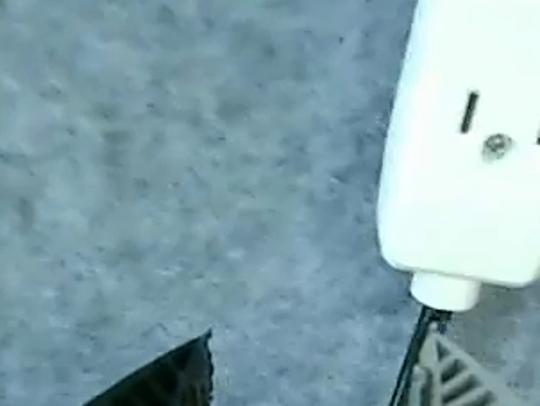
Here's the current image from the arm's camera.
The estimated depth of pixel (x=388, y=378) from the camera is 6.5 in.
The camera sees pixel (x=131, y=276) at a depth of 6.2 in.
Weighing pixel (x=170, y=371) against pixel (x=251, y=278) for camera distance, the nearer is pixel (x=170, y=371).
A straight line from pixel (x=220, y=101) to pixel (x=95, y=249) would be 1.5 in long.
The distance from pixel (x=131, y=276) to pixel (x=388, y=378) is 2.2 in.
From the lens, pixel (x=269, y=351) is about 6.4 in away.
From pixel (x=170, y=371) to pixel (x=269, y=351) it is 1.9 in.
